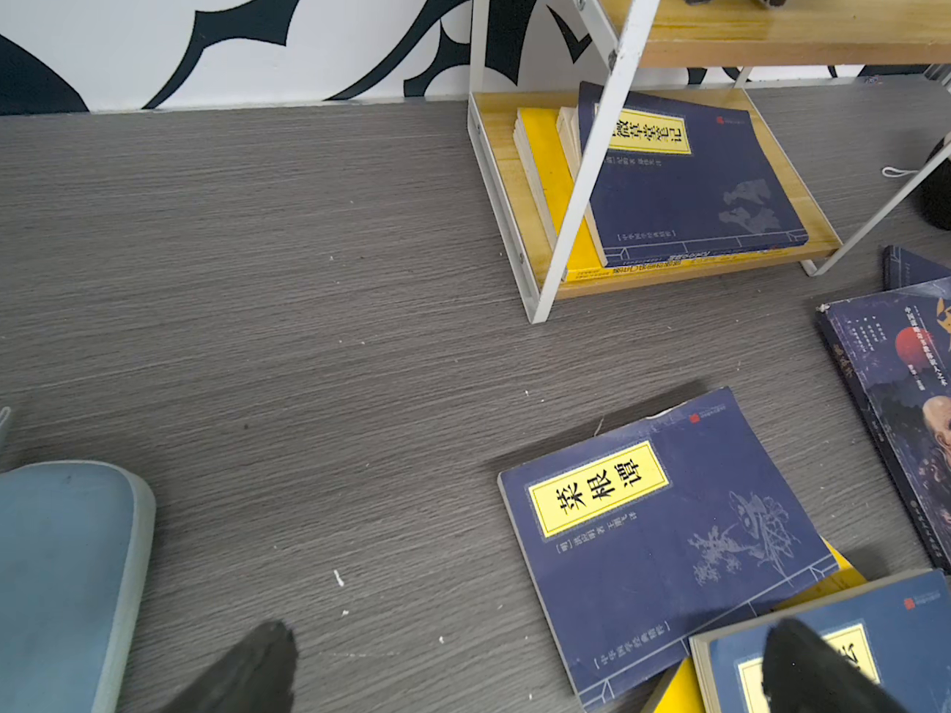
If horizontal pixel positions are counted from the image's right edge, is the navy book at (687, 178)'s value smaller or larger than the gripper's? smaller
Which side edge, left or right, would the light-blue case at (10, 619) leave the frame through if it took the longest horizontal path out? right
